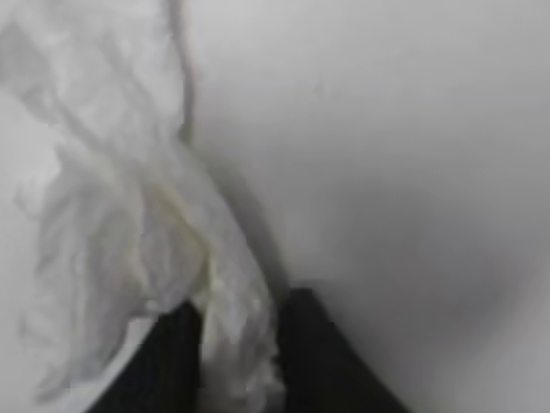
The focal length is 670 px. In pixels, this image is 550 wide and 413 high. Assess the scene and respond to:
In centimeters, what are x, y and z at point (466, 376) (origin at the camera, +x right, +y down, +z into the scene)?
(3.4, 3.0, 12.0)

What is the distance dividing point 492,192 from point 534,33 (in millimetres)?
26

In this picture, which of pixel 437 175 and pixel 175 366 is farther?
pixel 437 175

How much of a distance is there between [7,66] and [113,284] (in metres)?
0.040

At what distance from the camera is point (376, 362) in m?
0.121

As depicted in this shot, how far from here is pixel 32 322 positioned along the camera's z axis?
119 mm

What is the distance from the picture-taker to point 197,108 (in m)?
0.112

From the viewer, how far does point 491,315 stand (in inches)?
4.65

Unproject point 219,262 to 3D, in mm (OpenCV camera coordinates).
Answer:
(-10, 10, 115)

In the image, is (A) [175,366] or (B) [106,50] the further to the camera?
(B) [106,50]

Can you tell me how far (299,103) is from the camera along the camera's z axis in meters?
0.111

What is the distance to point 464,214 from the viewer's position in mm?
115

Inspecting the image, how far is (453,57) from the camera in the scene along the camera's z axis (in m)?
0.110

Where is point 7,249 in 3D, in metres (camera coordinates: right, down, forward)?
(-0.047, 0.008, 0.117)

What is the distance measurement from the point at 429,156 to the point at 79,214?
6.0cm

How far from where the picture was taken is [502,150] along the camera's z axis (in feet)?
0.370

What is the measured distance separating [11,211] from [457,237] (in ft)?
0.251

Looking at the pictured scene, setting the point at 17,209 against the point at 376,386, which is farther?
the point at 17,209

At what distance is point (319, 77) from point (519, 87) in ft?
0.105

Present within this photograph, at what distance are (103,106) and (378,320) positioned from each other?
0.197 ft

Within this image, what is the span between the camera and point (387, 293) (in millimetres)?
118
